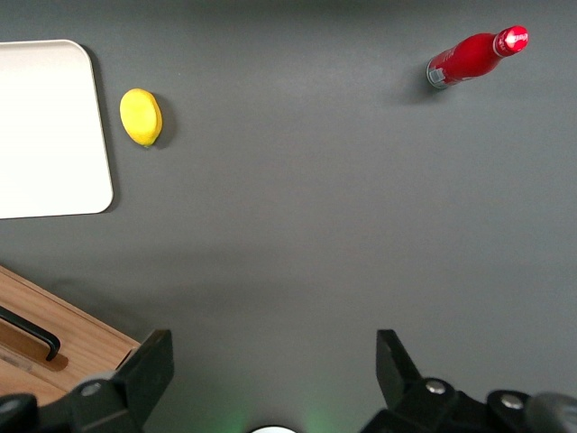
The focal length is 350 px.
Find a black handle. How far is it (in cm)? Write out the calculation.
Location: (34, 332)
Endpoints: (6, 308), (57, 353)
Size in pixels = √((57 - 6)² + (353 - 308)²) = 68 px
Actual size ≈ 9.6 cm
Depth = focal length · actual size / size in pixels = 350 · 9.6 / 68 = 49.4 cm
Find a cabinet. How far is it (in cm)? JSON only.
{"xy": [81, 347], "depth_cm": 55.0}
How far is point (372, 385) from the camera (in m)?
0.68
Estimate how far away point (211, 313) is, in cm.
63.4
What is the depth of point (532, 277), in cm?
63.8
